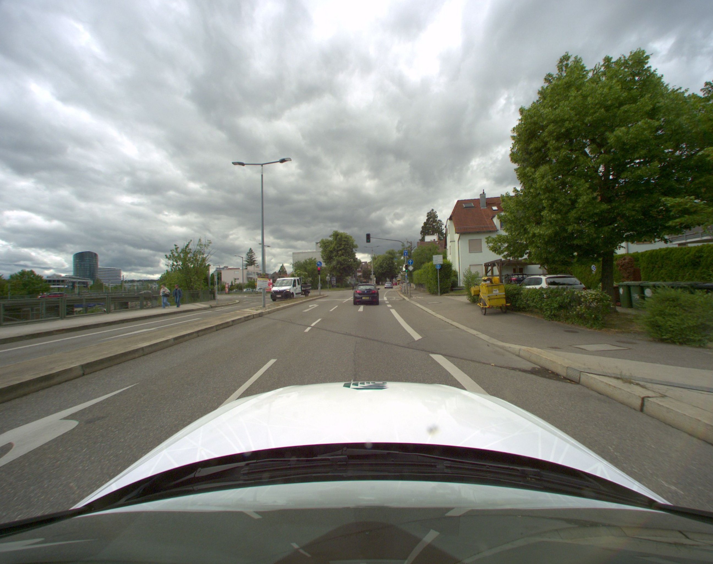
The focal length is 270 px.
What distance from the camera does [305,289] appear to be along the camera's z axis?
2881 centimetres

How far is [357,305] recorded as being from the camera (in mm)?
17322

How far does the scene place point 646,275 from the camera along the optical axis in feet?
51.4

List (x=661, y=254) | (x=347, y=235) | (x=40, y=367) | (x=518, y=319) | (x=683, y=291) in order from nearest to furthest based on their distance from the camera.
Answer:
(x=40, y=367) → (x=683, y=291) → (x=518, y=319) → (x=661, y=254) → (x=347, y=235)

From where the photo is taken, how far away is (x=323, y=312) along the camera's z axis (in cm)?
1368

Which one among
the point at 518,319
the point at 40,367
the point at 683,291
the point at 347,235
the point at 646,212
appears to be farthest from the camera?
the point at 347,235

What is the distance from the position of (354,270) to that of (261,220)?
5856 cm

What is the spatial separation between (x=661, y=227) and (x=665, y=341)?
3.17 m

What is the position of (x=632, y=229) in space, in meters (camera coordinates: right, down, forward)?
(7.01, -1.29, 6.90)

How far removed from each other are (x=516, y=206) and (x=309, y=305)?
13033 mm

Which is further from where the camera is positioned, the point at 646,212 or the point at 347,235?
the point at 347,235

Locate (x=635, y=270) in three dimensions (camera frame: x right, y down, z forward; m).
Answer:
(16.87, -0.58, 16.46)

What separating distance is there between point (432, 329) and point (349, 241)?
61.1 metres

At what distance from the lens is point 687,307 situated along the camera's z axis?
16.7 ft

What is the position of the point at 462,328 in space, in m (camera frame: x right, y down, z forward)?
(3.20, 1.51, 8.46)

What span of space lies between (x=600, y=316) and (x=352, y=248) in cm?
6399

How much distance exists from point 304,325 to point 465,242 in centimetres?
2415

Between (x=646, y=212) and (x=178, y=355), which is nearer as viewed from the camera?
(x=178, y=355)

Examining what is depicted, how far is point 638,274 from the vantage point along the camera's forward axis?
16428 mm

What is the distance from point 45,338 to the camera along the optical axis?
9.43m

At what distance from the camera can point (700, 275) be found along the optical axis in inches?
186

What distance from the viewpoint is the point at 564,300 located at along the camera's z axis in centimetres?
786

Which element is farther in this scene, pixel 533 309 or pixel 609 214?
pixel 533 309
